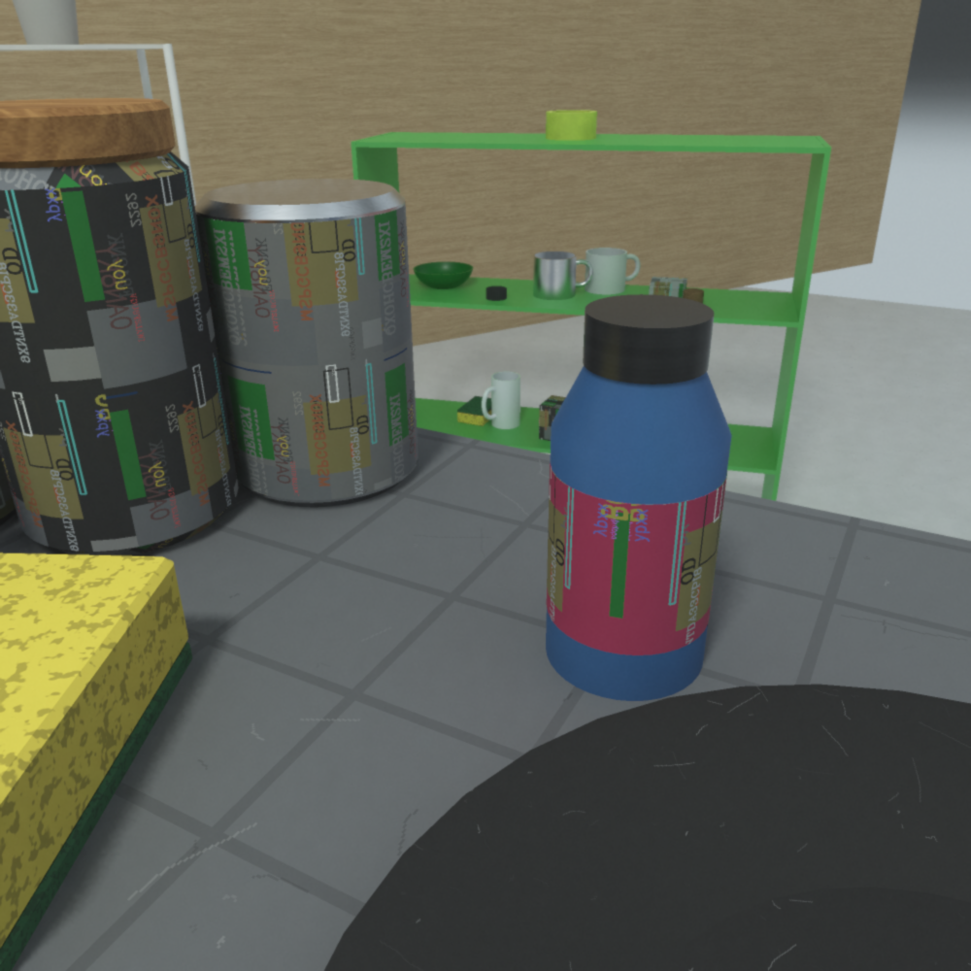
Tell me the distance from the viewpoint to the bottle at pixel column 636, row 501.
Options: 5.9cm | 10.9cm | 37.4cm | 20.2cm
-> 20.2cm
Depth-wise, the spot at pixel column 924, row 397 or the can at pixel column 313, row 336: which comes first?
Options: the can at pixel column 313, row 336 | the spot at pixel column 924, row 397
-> the can at pixel column 313, row 336
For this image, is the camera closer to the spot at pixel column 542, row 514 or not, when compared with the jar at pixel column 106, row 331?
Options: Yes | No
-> No
